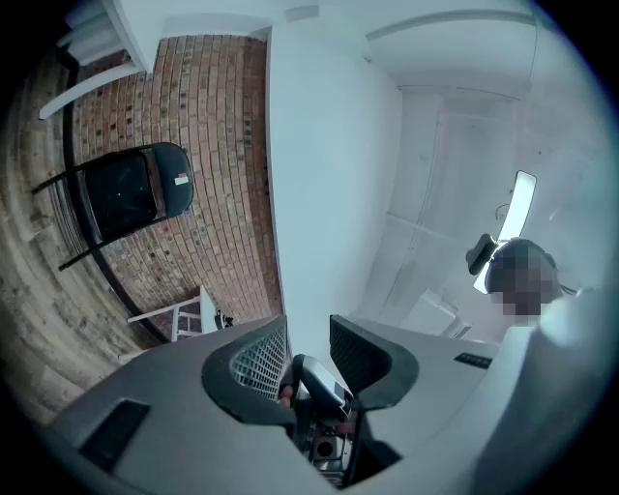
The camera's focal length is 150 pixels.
Distance of the small white-and-red label seen at column 182, row 180 from the lens, in centimetres? Number only.
63.9
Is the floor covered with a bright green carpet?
No, it looks like wood.
How far is the brick wall seen at column 218, row 146 from where the picture was taken, in centimetres? Number only.
70.6
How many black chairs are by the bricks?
There is one black chair by the bricks.
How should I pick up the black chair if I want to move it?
Hold it firmly by its frame and lift it rather than dragging it across the floor.
Measure how much further back the point at column 433, row 220 is relative to the point at column 267, row 203. Give it in centimetres. Number only.
29.8
What's the camera depth reading for the point at column 268, row 130, in centimetres? Number only.
73.6
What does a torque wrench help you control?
How tightly a bolt is turned.
